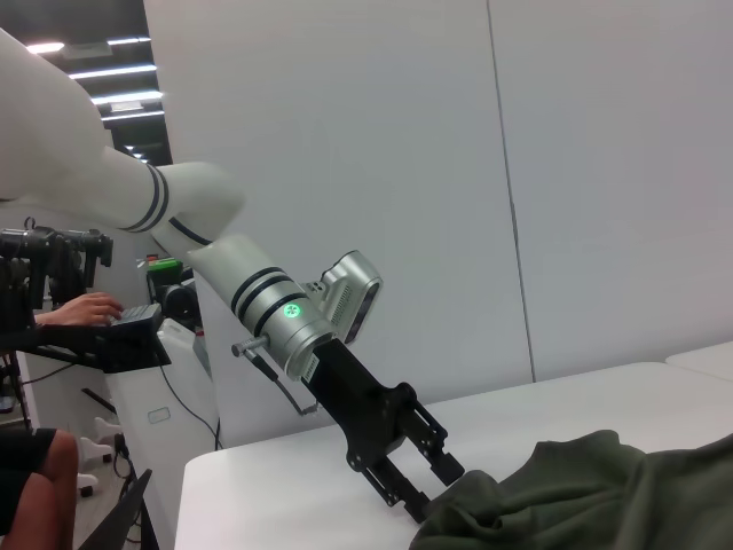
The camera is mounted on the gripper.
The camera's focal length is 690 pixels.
From the viewpoint, point (88, 277) is farther than point (381, 293) by approximately 118.2 cm.
From point (417, 480) to point (418, 22) it is 52.9 cm.
Measured from the camera, point (530, 198) is 89.0 cm away.
Point (449, 518) appears at a camera distance of 46.2 cm.
In camera coordinates, point (418, 22) has a depth of 83.4 cm.
